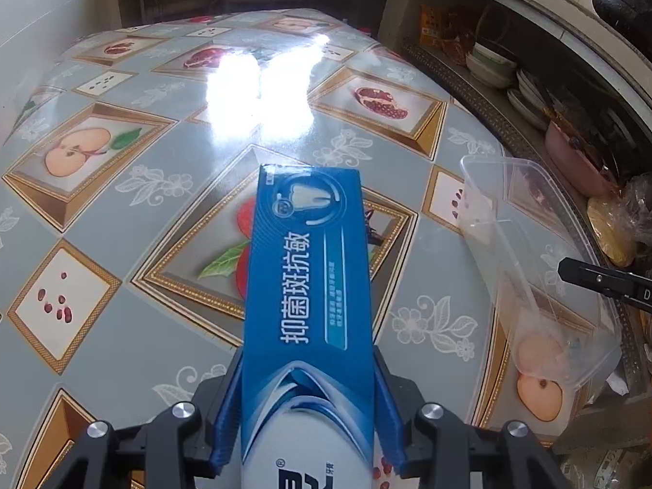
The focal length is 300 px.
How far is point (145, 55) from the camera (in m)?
0.279
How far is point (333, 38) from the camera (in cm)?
34.4
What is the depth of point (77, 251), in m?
0.150
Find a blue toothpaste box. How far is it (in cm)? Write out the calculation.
Position in the image: (306, 368)
Endpoints: (242, 375), (373, 375)
Size in pixels = 373 - 242 = 131 px
True size ~ 4.4 cm
Distance = focal length * true size / size in pixels = 300 * 4.4 / 131 = 10.1 cm
